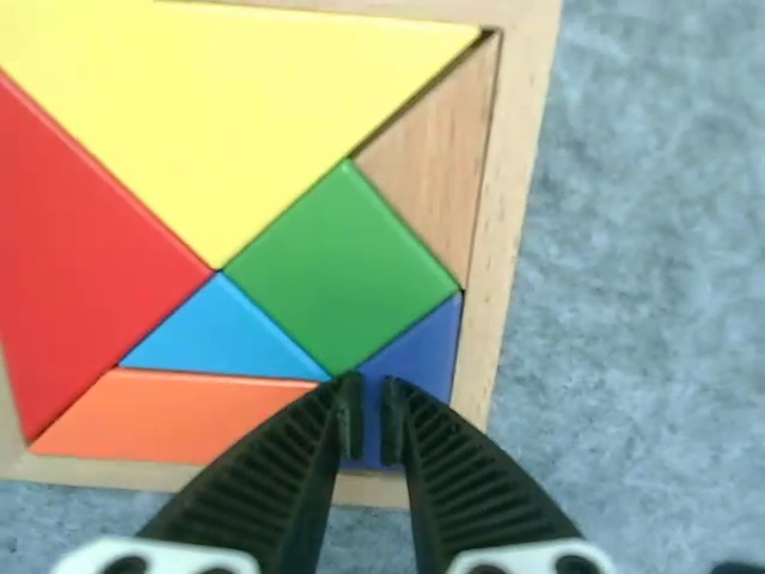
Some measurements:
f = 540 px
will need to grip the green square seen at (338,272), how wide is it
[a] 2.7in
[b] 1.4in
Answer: [b]
